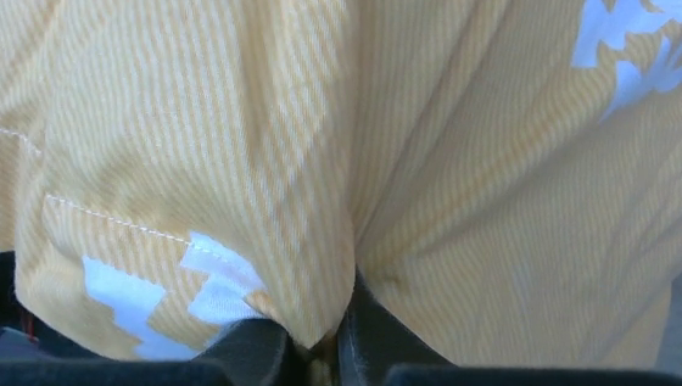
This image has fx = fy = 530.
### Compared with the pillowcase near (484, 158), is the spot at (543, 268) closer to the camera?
No.

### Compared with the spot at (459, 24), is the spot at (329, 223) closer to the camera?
Yes.

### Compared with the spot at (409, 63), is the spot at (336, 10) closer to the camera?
Yes.

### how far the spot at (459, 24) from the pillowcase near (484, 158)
3.6 centimetres.

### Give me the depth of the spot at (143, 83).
10.1 centimetres.

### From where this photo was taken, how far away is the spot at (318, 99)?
9.4 centimetres.

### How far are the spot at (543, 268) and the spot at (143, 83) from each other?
12.5 centimetres.

